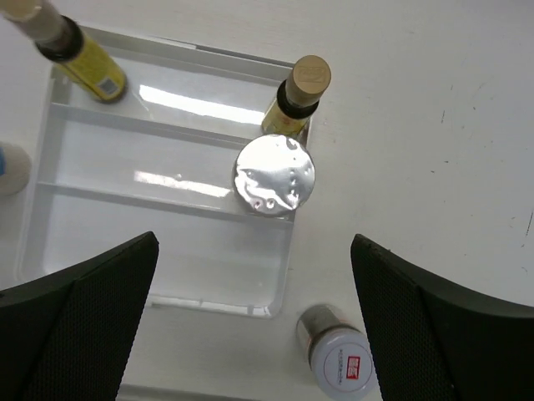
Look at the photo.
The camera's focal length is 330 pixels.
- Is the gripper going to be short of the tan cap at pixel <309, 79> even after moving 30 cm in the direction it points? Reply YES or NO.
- NO.
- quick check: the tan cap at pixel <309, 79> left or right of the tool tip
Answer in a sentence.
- Aligning the TCP with the tan cap at pixel <309, 79> requires a shift to the right.
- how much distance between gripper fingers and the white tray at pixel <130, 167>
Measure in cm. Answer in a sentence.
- The white tray at pixel <130, 167> is located 26.4 cm from the end effector's fingertips.
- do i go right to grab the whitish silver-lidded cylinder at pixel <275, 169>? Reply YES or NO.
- YES.
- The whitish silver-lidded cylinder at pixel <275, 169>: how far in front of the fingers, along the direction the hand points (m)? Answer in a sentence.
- Projected onto the approach axis, the distance from the fingertips to the whitish silver-lidded cylinder at pixel <275, 169> comes to 0.079 m.
